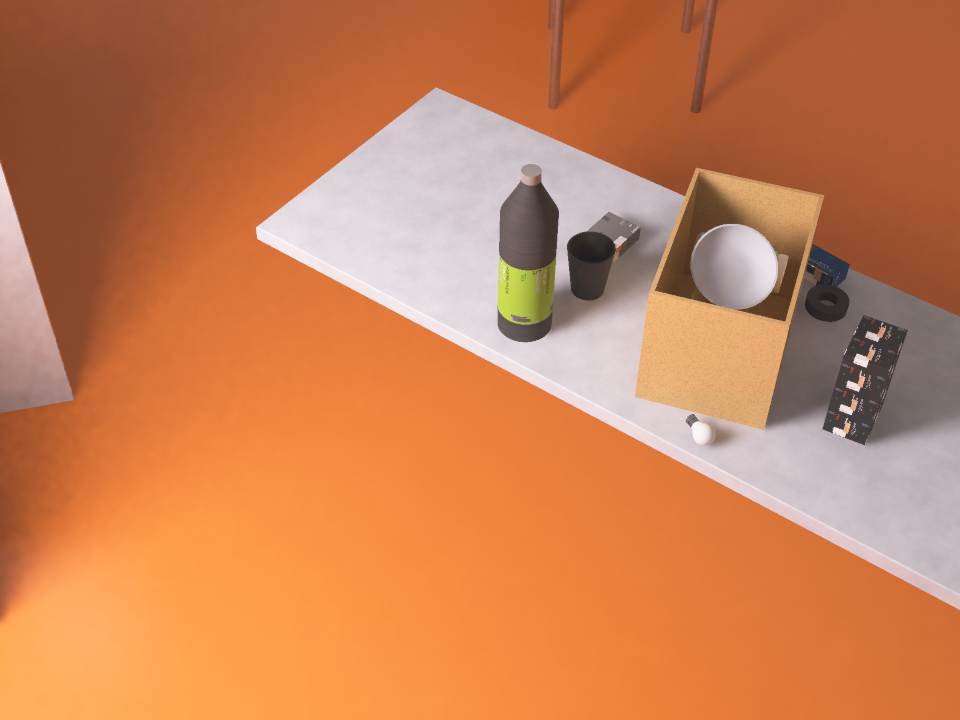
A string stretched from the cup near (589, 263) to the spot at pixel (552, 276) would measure 9 cm.
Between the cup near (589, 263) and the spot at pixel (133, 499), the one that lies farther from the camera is the spot at pixel (133, 499).
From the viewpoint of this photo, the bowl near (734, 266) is 205 cm away.
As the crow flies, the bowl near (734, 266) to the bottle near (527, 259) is 31 cm.
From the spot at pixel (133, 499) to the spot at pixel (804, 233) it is 142 cm.
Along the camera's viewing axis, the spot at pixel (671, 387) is 204 cm out.
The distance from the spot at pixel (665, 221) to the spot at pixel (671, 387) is 43 cm.
